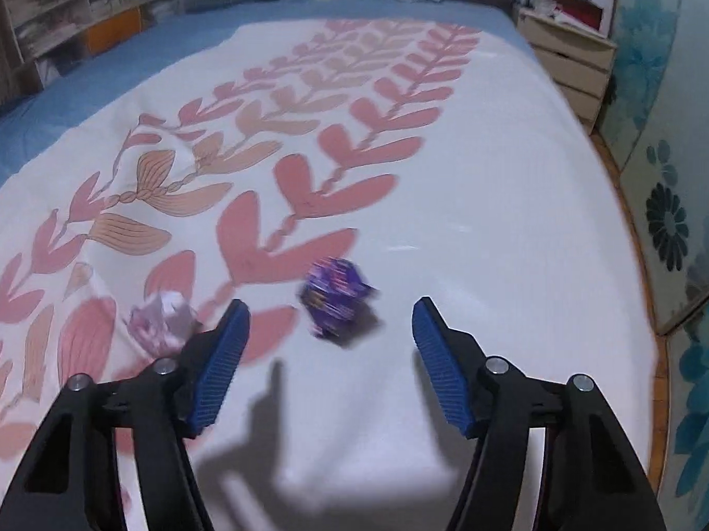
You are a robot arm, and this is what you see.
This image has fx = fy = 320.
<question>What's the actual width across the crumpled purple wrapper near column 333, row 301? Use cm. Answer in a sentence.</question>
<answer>I'd say 3.1 cm.</answer>
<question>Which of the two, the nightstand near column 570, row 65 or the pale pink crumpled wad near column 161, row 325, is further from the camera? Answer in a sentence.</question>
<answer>The nightstand is further.</answer>
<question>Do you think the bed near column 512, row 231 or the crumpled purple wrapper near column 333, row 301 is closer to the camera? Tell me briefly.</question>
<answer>The crumpled purple wrapper, by the look of it.</answer>
